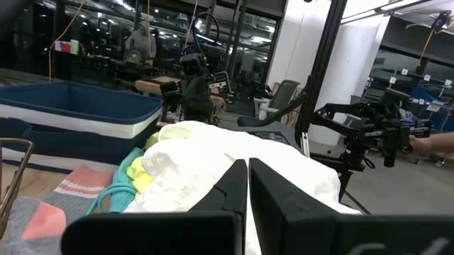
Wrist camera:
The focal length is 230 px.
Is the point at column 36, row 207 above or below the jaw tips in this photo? below
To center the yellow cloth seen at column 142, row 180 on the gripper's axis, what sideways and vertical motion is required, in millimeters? 140 mm left / 133 mm down
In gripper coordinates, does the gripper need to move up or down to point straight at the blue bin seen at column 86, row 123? down
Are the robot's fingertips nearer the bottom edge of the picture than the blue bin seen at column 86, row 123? yes
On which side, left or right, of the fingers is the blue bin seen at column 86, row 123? left
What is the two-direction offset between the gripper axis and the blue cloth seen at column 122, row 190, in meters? 0.170 m left / 0.145 m down
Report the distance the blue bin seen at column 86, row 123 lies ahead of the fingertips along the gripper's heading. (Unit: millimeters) 260 mm
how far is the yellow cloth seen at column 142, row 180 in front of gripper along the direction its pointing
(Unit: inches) 7.9 in
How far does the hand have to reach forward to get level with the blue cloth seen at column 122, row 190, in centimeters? 19.3 cm
